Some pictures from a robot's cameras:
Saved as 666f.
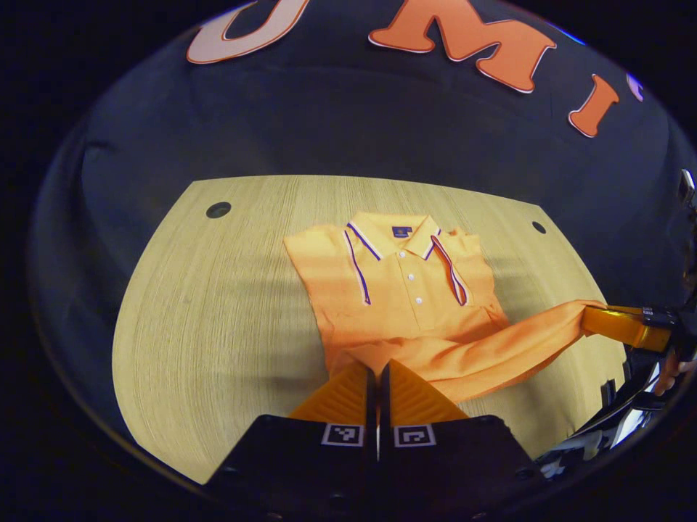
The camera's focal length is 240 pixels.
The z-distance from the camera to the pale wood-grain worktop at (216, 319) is 30 cm.
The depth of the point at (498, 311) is 33 cm.
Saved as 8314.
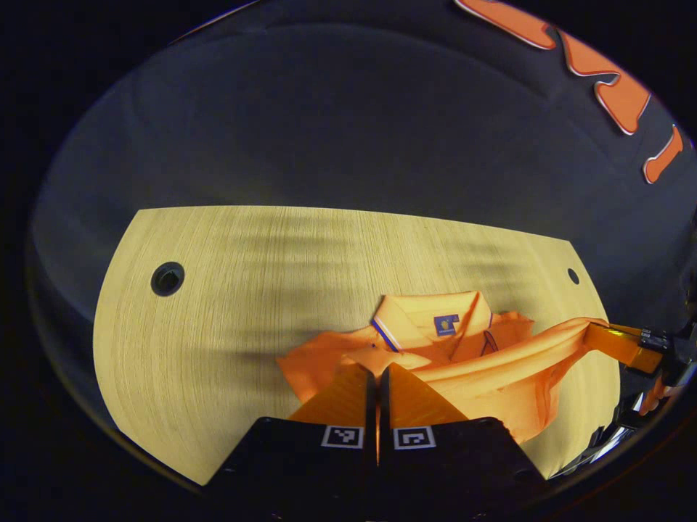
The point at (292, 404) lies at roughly 22 cm from the camera.
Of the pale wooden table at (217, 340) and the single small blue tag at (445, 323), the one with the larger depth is the single small blue tag.
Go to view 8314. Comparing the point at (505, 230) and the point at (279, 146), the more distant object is the point at (505, 230).
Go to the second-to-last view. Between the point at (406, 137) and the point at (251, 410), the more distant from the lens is the point at (406, 137).
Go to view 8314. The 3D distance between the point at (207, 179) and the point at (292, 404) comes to 37 cm.
